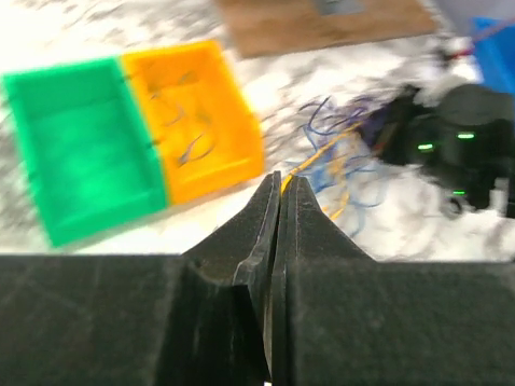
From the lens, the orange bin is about 568 millimetres away.
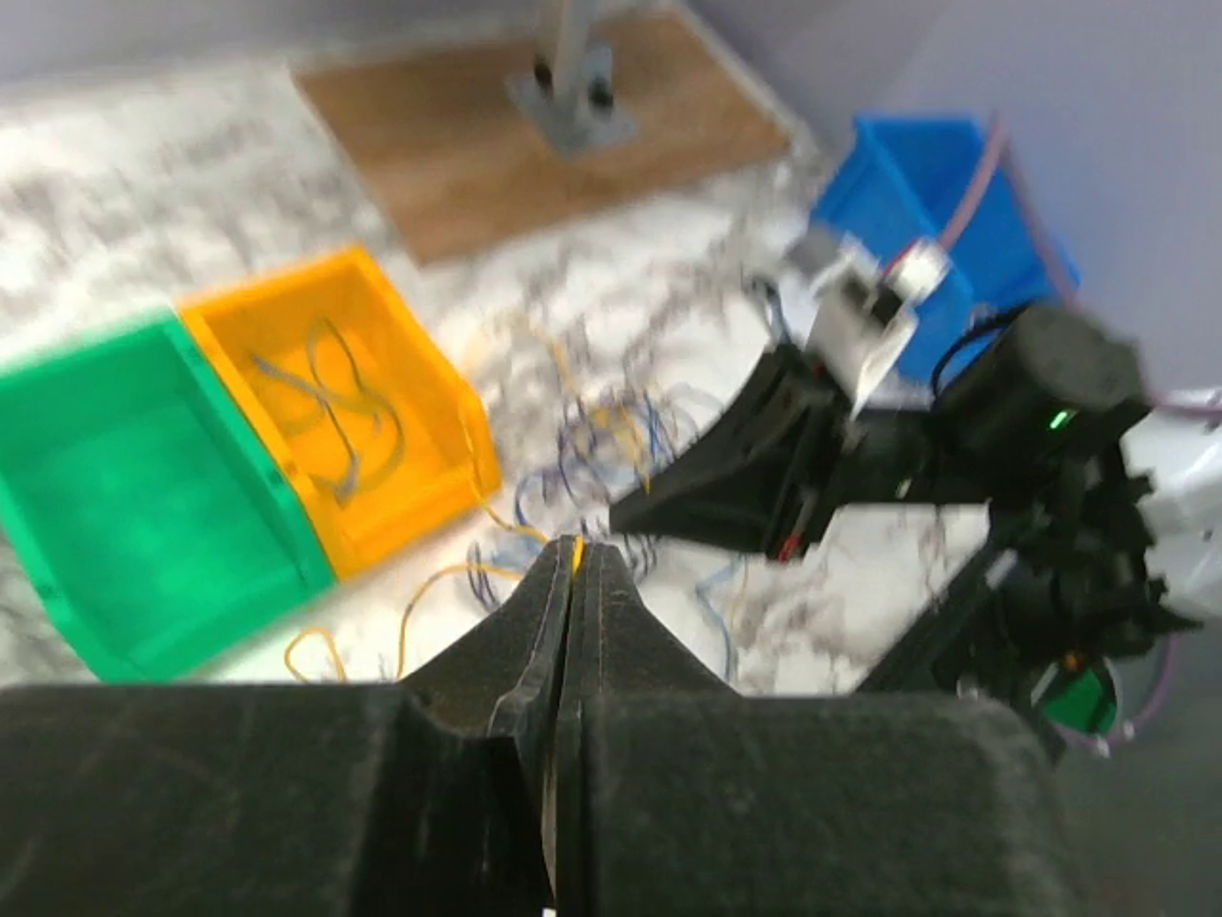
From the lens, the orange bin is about 516 millimetres away.
